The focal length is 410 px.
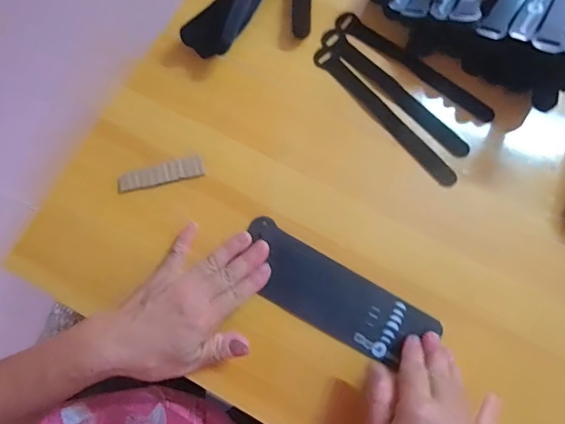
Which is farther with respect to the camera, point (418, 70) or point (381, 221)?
point (381, 221)

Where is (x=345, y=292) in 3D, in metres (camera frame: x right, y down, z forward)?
(0.058, 0.073, 0.404)

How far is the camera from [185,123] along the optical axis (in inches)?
17.58

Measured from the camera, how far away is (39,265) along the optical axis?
38.9 cm

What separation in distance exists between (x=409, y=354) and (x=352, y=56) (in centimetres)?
30.7

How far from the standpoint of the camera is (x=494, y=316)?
49.2 cm

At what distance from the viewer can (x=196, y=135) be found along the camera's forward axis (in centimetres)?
45.6

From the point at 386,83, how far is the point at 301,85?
0.314ft

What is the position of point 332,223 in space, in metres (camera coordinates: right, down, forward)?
(0.062, 0.013, 0.537)

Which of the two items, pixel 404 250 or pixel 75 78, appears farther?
pixel 75 78

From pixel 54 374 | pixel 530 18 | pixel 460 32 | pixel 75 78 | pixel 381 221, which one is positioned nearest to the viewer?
pixel 54 374

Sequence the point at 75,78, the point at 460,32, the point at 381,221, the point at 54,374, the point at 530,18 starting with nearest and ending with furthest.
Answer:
the point at 54,374
the point at 530,18
the point at 460,32
the point at 381,221
the point at 75,78

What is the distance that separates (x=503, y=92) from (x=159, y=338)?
423 mm

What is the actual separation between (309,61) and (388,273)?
27.9cm

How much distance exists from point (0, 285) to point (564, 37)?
169.5 centimetres

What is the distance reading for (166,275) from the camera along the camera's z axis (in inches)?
14.85

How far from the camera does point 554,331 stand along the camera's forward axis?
45.5 centimetres

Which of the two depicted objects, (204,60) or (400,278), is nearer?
(204,60)

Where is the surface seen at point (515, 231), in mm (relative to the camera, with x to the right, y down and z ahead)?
(250, 18, 474)

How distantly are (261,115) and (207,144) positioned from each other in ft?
0.233

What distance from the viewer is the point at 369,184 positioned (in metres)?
0.517

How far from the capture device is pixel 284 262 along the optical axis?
0.412 meters

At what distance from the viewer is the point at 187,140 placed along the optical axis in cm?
45.5
